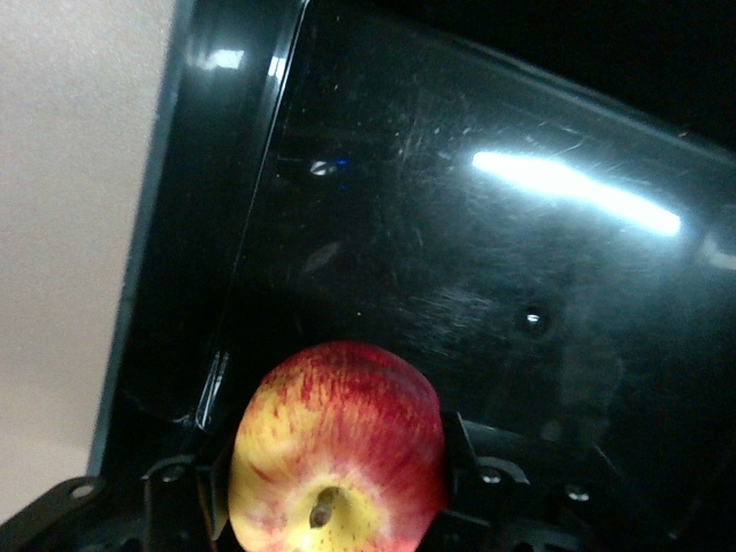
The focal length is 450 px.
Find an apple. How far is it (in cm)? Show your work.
Pixel: (338, 468)
Edges: (235, 446), (443, 446)
Size in pixels = 443 - 235 = 208 px
Actual size ≈ 5.8 cm
Distance = focal length · actual size / size in pixels = 450 · 5.8 / 208 = 12.5 cm
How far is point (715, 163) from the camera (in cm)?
20.4
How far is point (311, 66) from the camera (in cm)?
18.4
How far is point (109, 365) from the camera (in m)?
0.121
